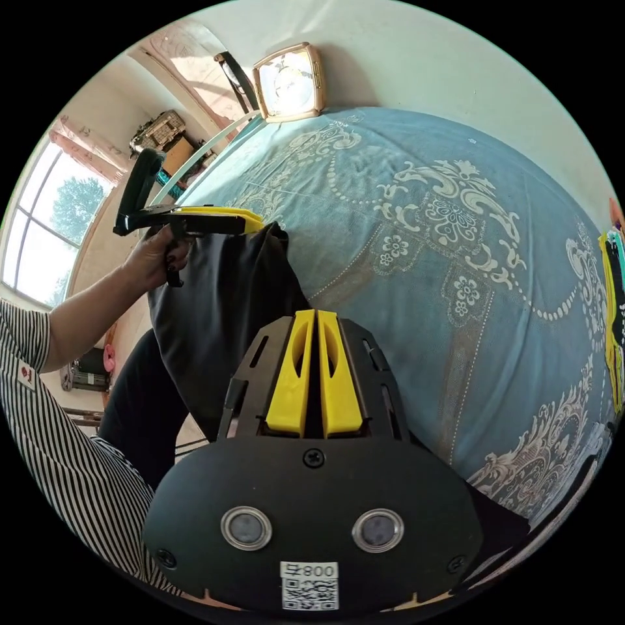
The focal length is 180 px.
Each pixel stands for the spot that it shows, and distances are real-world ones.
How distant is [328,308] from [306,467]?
8.89 inches

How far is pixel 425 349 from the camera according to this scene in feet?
0.659

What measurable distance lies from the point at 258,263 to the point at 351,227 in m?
0.167

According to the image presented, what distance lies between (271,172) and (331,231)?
1.081ft

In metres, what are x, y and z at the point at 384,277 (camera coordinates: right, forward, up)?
(0.101, 0.242, 0.056)

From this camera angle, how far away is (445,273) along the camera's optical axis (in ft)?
0.702

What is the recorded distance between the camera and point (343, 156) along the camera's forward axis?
0.347 metres

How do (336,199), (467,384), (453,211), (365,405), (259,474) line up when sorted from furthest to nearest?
(336,199) > (453,211) > (467,384) > (365,405) > (259,474)

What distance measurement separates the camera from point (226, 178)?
1.712 ft

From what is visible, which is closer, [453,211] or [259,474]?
[259,474]

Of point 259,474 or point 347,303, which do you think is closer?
point 259,474

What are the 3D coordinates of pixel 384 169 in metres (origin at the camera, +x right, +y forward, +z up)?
(0.153, 0.297, 0.312)

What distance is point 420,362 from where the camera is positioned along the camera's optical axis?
0.199 metres

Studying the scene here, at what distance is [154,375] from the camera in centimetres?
33.5

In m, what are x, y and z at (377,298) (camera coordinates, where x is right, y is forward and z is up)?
(0.088, 0.239, 0.025)

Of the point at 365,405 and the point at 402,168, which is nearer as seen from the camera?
the point at 365,405

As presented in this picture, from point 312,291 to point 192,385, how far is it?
27.2 centimetres

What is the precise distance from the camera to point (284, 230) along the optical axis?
334mm

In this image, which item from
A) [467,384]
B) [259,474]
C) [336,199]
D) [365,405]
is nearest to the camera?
[259,474]

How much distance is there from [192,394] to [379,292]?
13.91 inches

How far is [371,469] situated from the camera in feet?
0.134

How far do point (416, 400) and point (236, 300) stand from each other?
0.309m

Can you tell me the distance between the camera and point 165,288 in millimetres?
373
